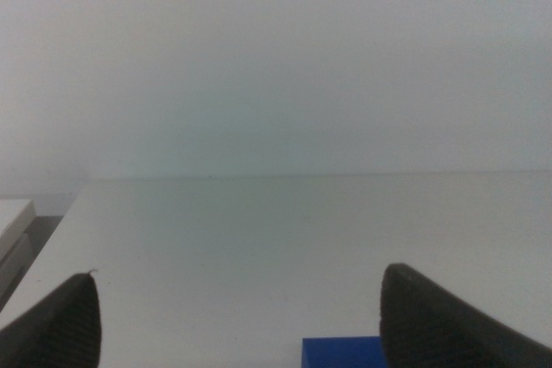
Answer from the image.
Input: Would a robot that believes the white slab near (241, 262) is further left than the blue block near (328, 352) in this view be mistaken?
Output: No.
Input: If the blue block near (328, 352)'s image x-coordinate (increasing rightward) were mistakenly reported using the white slab near (241, 262)'s, would the value be too small or too large?
Output: Too small.
